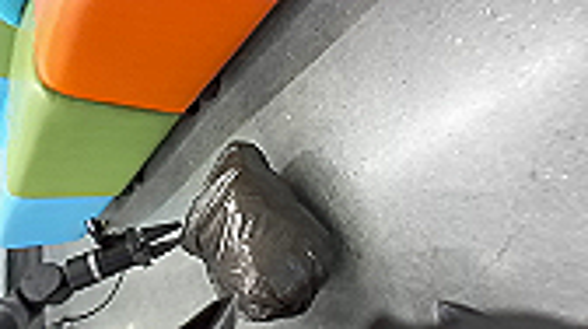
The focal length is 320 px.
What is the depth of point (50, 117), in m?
0.772
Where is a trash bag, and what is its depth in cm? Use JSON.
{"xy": [260, 243], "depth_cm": 52.1}
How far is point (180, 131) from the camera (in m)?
1.158
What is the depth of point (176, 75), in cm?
79.2
